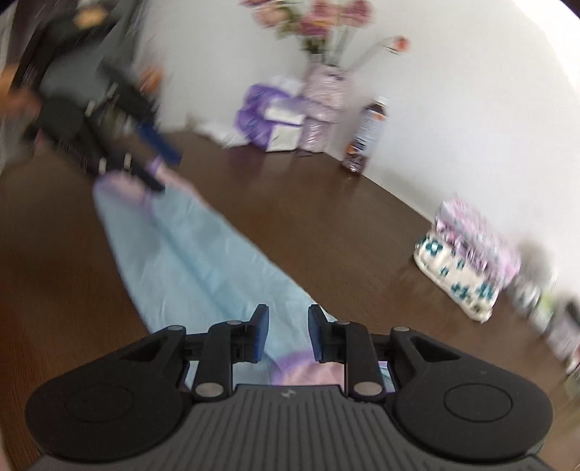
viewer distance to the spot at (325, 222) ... 0.423 m
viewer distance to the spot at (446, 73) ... 0.454 m
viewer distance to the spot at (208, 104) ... 1.140 m
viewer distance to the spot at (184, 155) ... 0.483 m
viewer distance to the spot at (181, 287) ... 0.239 m
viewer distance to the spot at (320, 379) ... 0.210 m
